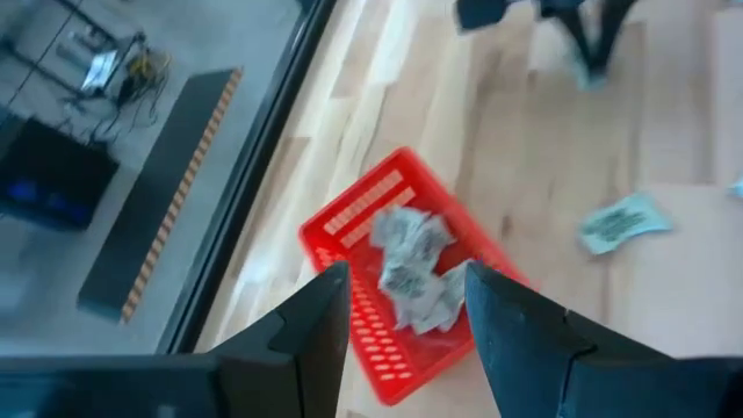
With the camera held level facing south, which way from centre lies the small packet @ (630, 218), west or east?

west

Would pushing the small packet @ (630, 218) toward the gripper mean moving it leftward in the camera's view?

yes

